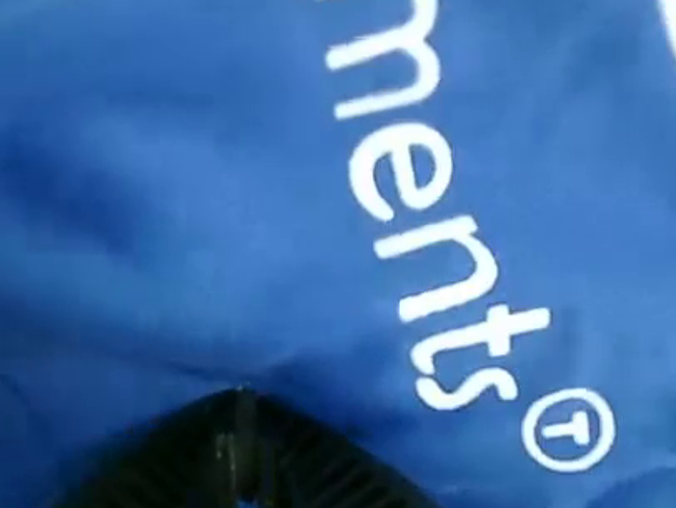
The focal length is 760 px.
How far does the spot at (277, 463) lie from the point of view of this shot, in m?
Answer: 0.109 m
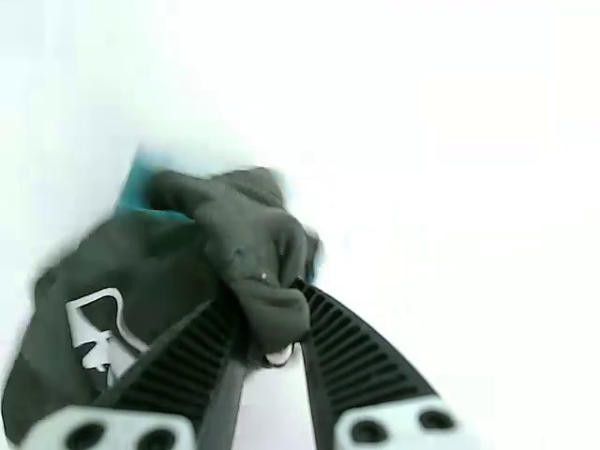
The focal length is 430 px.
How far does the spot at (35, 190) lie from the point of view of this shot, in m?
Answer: 0.340 m
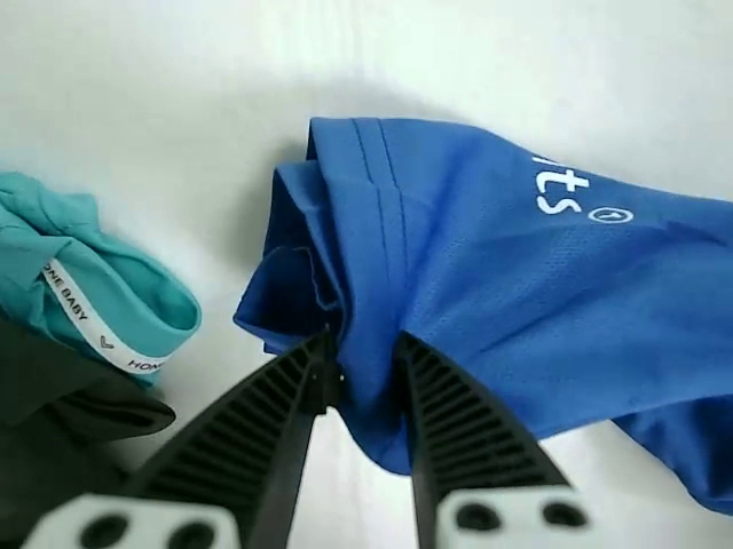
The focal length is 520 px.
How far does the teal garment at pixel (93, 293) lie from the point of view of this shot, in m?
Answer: 0.169 m
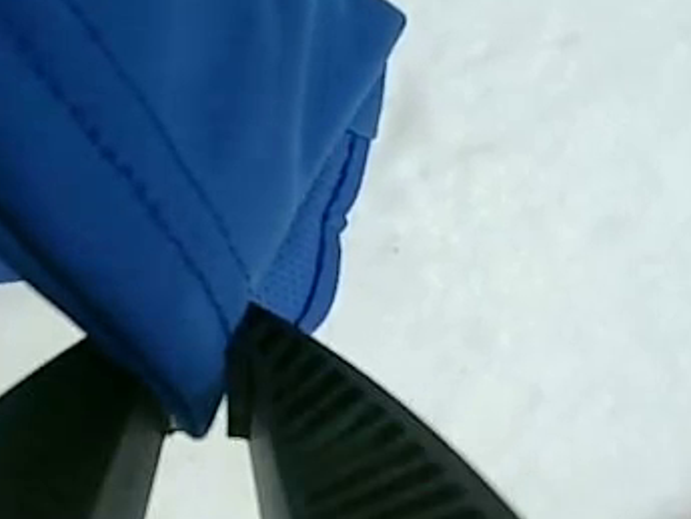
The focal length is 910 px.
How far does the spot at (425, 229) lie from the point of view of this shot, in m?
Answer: 0.175 m
